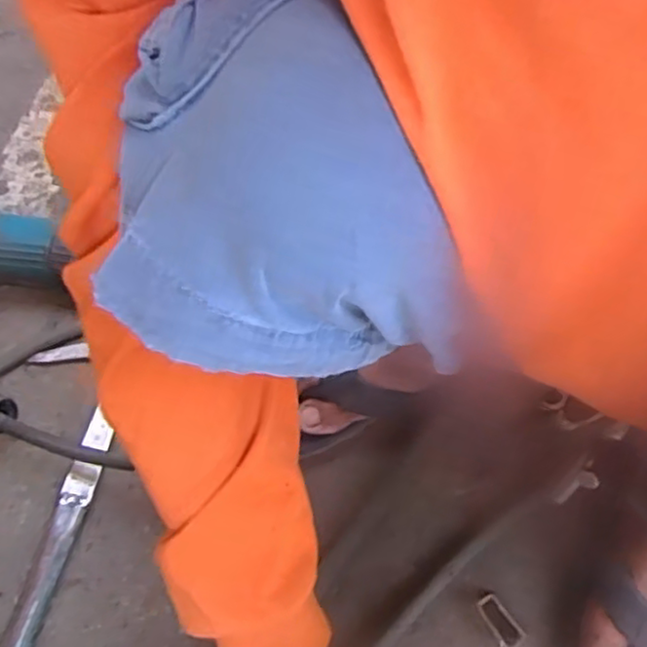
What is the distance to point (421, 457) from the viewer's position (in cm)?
53.6

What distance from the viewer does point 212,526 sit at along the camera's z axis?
347mm

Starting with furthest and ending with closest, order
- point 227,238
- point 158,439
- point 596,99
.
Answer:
point 158,439 > point 227,238 > point 596,99

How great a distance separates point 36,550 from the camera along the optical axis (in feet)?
1.758

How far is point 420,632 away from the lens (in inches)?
18.50

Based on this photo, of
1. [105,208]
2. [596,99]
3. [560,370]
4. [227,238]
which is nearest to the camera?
[596,99]

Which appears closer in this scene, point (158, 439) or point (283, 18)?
point (283, 18)

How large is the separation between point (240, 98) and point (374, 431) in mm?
391

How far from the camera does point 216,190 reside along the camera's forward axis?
0.606 feet

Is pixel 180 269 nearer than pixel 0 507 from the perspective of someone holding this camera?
Yes

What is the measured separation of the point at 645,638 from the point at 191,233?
409mm

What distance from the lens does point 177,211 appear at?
0.636ft

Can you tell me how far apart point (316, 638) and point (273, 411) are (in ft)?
0.437

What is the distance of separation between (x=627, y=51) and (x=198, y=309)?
128 mm

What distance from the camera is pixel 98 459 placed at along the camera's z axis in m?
0.558

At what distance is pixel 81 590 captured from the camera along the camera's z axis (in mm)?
519

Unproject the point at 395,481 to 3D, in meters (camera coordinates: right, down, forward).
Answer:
(0.058, 0.127, 0.529)

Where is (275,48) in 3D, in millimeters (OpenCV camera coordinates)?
(-12, -70, 183)

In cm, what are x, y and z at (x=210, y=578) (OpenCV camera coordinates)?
(-5.7, 13.1, 34.4)

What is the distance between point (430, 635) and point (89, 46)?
1.367 ft

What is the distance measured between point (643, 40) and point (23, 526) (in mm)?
551

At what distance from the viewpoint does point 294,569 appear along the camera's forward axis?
1.213ft

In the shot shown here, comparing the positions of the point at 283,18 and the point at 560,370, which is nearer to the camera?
the point at 283,18
